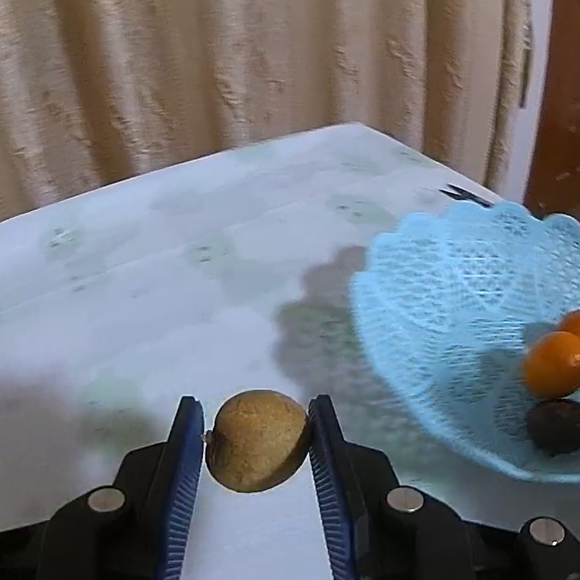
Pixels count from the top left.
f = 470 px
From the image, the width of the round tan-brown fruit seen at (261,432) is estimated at 0.9 inches.
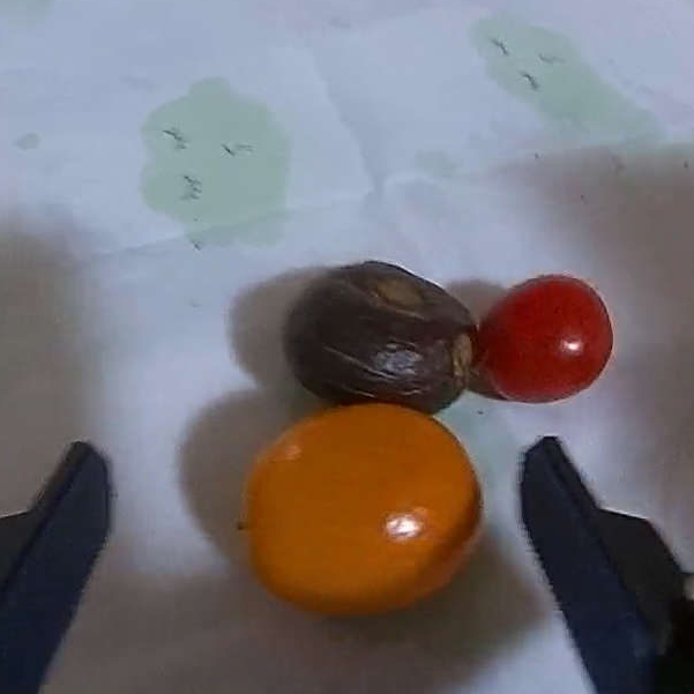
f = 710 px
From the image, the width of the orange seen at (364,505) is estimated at 1.5 inches.
